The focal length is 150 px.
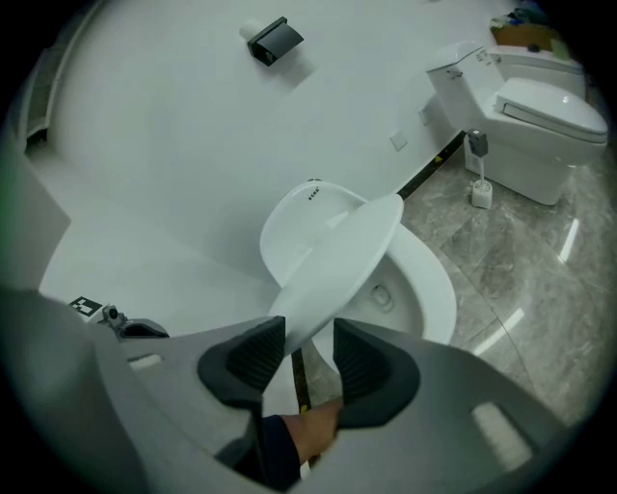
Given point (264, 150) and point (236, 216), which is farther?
point (236, 216)

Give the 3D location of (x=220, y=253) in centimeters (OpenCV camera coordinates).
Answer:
(-59.1, 4.8, 87.8)

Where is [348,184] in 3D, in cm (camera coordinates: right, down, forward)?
(21.1, -33.0, 73.6)

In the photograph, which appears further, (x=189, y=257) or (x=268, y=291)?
(x=268, y=291)

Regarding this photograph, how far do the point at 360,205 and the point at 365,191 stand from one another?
1.374 ft

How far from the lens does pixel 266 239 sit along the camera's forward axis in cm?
50.6

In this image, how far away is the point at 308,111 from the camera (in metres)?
0.492

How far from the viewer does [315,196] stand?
1.535 ft

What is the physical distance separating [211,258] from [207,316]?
16.10 inches

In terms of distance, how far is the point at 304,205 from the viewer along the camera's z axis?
0.481 meters

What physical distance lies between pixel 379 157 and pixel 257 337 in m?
0.879

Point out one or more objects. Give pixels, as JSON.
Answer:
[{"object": "uncovered bowl", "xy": [429, 290]}]

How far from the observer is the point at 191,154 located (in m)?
0.500

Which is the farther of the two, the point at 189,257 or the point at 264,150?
the point at 189,257

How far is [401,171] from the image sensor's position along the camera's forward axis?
714mm

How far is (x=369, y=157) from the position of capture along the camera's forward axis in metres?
0.653

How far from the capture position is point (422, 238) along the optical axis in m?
0.649

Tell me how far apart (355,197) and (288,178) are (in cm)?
38.5
